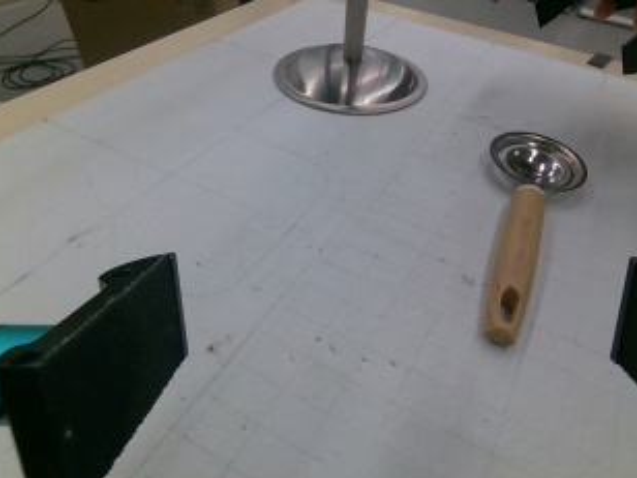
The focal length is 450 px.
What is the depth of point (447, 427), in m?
0.202
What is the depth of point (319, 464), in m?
0.186
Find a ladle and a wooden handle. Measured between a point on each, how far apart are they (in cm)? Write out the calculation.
Ladle: pixel (538, 160), depth ≈ 34.4 cm
Wooden handle: pixel (516, 255), depth ≈ 25.7 cm
Difference in the image plane ≈ 8.7 cm
Depth difference = 34.4 − 25.7 = 8.7 cm
Total distance = √(difference in the image plane² + depth difference²) = √(8.7² + 8.7²) = 12.3 cm
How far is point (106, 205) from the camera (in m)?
0.285
